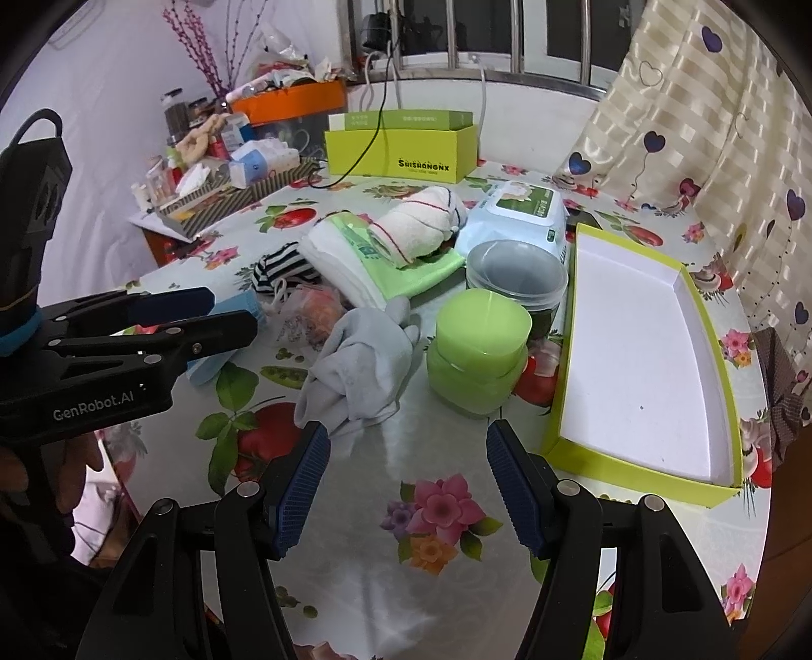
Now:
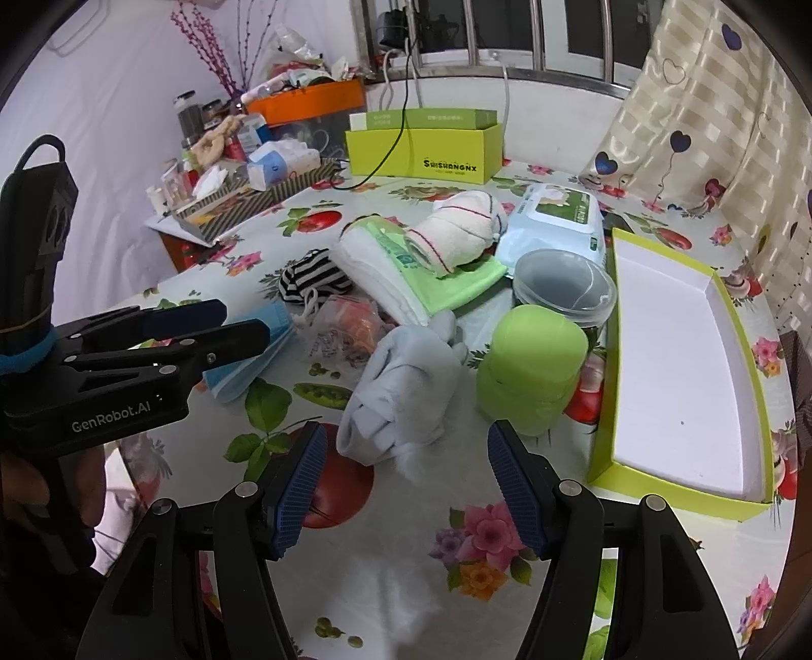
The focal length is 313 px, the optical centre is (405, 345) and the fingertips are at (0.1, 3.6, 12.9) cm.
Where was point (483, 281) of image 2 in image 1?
[440, 270]
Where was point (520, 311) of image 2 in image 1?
[468, 295]
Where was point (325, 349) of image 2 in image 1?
[290, 334]
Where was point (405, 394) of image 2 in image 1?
[355, 368]
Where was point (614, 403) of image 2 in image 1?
[564, 385]
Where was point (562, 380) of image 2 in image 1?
[506, 359]
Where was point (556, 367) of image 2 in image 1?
[501, 347]
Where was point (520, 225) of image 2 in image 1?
[480, 218]
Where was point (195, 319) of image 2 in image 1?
[182, 306]
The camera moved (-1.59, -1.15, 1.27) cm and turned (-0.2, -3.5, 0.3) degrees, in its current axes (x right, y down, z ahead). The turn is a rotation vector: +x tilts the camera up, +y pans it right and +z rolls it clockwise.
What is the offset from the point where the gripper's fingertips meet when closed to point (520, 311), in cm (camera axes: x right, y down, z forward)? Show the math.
Match in image 1: (468, 295)
Lens distortion: too large to triangulate
Estimated depth ≈ 15.6 cm
Right of the camera ≈ 6.0 cm
Down from the camera ≈ -1.8 cm
Offset = (right, down, depth) - fingertips = (6.0, -1.8, 15.6) - (0.1, 3.6, 12.9) = (5.9, -5.4, 2.7) cm
Between the fingers? no
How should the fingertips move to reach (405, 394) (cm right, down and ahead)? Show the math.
Match in image 1: (355, 368)
Lens distortion: small
With the camera's turn undone = (355, 368) rotated by (0.2, 3.5, -0.3) degrees = (375, 367)
Shift in x = 375 - 405 = -30 px
Pixels from centre = 375 - 405 = -30 px
Depth = (focal length · move right - pixels from centre · move ahead) / shift = (313 · (-1.59) - (-30) · 1.27) / (-30) = (-497.67 - (-38.1)) / (-30) = -459.57 / (-30) = 15.3 cm
Right of the camera = (x - centre x) · depth / focal length = (405 - 405) · 15.3 / 313 = 0.0 cm
Down from the camera = (y - centre y) · depth / focal length = (394 - 345) · 15.3 / 313 = 2.4 cm
Offset = (right, down, depth) - fingertips = (0.0, 2.4, 15.3) - (0.1, 3.6, 12.9) = (-0.1, -1.2, 2.4) cm
Between the fingers? no
